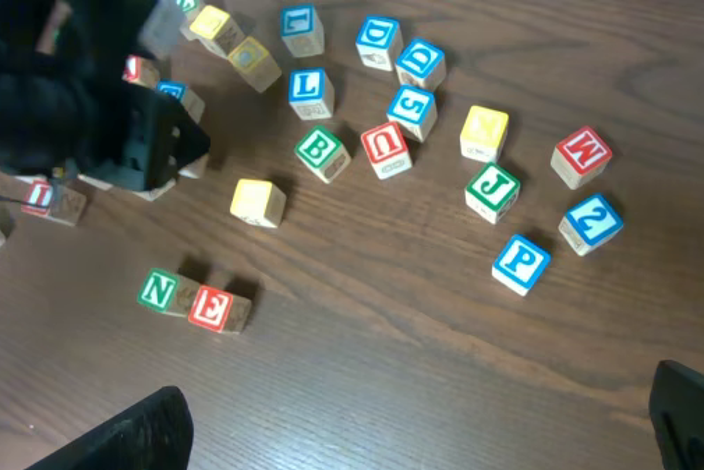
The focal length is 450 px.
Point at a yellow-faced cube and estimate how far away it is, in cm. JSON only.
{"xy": [258, 201], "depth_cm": 36.1}
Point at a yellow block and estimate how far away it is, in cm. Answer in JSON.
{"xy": [484, 130], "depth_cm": 34.5}
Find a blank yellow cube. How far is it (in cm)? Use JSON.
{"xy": [213, 27], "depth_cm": 41.4}
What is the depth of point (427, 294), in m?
0.351
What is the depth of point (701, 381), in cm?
8.2
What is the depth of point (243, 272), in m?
0.381
